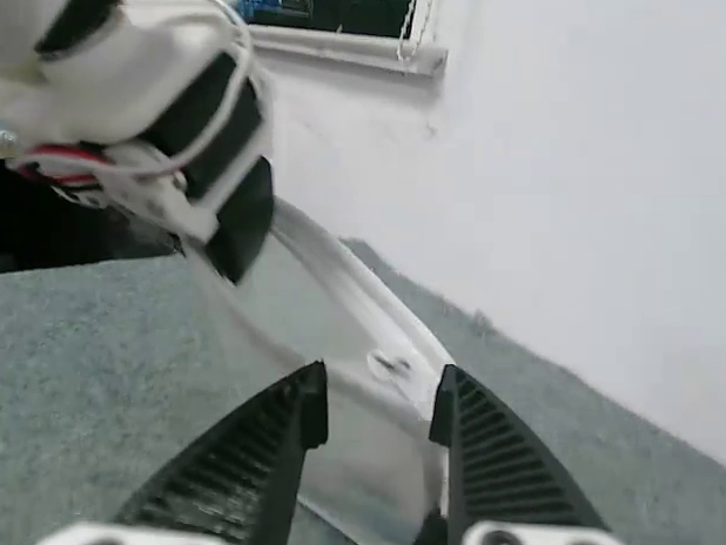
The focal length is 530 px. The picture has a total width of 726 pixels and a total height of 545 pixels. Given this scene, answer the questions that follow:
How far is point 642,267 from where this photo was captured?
45.7 cm

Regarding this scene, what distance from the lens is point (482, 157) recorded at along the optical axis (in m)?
0.567

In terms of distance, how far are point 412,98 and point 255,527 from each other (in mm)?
604

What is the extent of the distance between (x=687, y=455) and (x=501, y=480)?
0.429 metres

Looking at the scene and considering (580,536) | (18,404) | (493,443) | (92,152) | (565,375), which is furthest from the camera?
(565,375)

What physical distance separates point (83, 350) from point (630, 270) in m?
0.464

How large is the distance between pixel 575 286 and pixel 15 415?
18.38 inches

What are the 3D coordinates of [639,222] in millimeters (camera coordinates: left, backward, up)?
(-237, -452, 43)

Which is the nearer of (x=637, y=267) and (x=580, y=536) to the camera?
(x=580, y=536)

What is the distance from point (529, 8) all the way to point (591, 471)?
16.00 inches

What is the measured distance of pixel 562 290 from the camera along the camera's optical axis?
0.517 meters

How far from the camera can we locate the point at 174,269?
0.571 metres

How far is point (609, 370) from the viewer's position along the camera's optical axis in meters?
0.482

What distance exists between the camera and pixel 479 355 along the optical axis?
0.511m

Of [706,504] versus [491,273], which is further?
[491,273]

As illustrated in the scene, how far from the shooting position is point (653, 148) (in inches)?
16.99

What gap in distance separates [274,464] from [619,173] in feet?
1.472

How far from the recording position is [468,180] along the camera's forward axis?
1.927ft

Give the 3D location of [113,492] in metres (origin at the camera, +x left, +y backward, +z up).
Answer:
(0.148, -0.319, -0.131)

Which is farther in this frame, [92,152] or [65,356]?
[65,356]

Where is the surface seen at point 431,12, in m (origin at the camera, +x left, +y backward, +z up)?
(-0.076, -0.582, 0.286)

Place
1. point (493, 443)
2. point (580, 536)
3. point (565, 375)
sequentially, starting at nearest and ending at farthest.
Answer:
point (580, 536), point (493, 443), point (565, 375)

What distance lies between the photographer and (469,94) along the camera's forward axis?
0.566m
